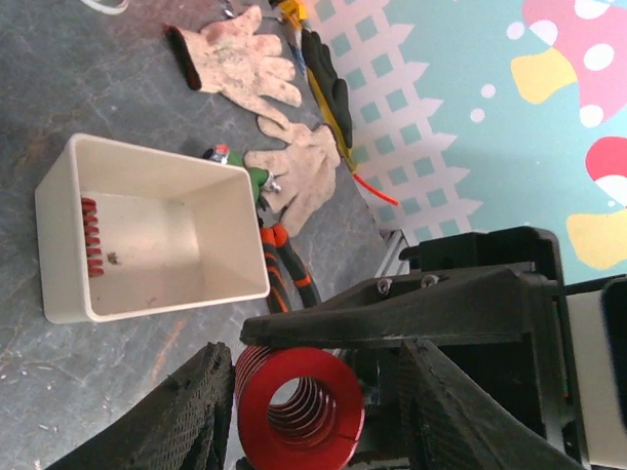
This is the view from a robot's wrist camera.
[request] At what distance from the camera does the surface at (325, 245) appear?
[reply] 560 mm
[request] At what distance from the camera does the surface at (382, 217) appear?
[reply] 793 mm
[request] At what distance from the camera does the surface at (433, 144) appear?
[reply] 688 mm
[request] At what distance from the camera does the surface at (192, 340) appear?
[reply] 338 mm
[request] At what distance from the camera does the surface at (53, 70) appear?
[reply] 309 mm
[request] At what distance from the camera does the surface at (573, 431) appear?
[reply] 113 mm
